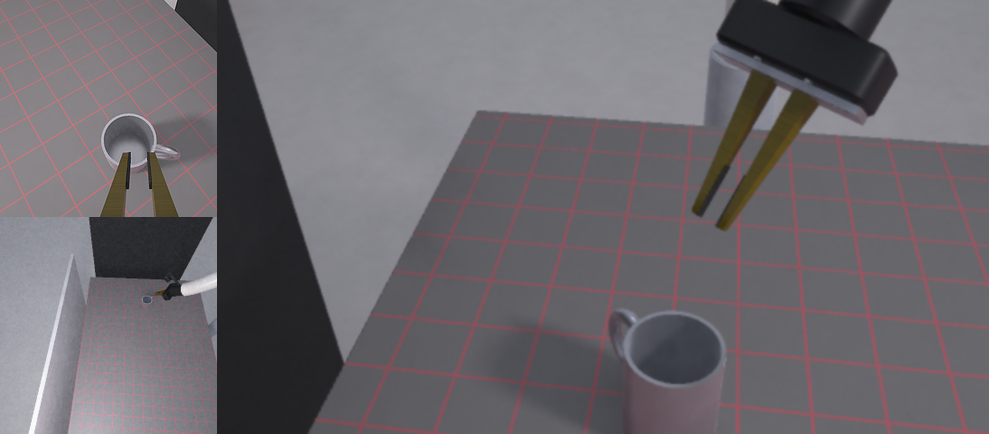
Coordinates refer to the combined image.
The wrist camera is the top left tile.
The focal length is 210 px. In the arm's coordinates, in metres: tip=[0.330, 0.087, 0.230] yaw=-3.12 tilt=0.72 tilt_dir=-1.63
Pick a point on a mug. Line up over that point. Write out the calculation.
Mug: pixel (134, 141)
Where the gripper would land if lowered vertically: (131, 174)
Error right in the picture ≈ 0.003 m
Error up in the picture ≈ 0.048 m
Picture right, in the arm's axes = (cos(yaw), sin(yaw)) = (cos(-3.12), sin(-3.12)) = (-1.000, -0.022)
Picture up, in the arm's axes = (-sin(yaw), cos(yaw)) = (0.022, -1.000)
Move = error right * picture right + error up * picture up = 0.003 * (-1.000, -0.022) + 0.048 * (0.022, -1.000) = (-0.002, -0.048) m
Target = tip + move = (0.330, 0.087) + (-0.002, -0.048) = (0.328, 0.039) m
Distance to move = sqrt((-0.002)^2 + (-0.048)^2) = 0.048 m
Lined up before the move (within 0.02 m)? 0.048 >= 0.02, so no
